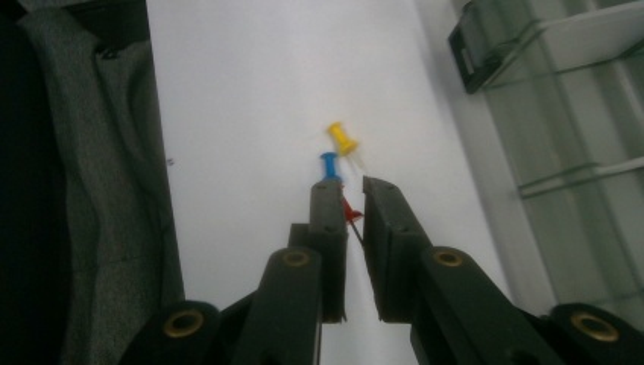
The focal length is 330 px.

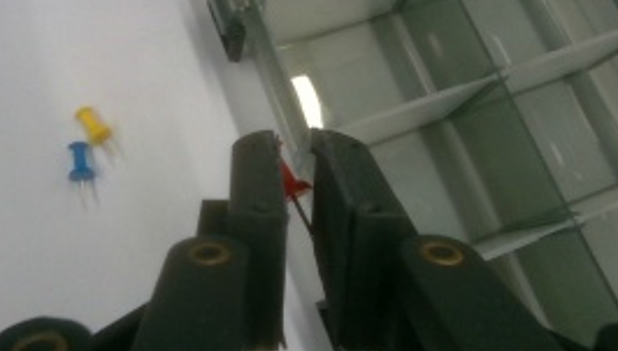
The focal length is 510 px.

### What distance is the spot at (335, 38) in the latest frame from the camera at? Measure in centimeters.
20.0

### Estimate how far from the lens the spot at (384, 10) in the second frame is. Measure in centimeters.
20.0

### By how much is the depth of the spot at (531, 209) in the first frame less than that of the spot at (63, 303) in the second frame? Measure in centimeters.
3.2

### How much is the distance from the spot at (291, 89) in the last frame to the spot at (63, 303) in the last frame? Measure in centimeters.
10.5

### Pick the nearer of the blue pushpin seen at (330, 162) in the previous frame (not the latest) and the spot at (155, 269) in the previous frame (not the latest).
blue pushpin seen at (330, 162) in the previous frame (not the latest)

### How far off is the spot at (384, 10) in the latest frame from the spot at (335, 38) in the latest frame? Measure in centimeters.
2.2

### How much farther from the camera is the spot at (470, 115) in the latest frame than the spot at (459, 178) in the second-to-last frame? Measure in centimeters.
4.6

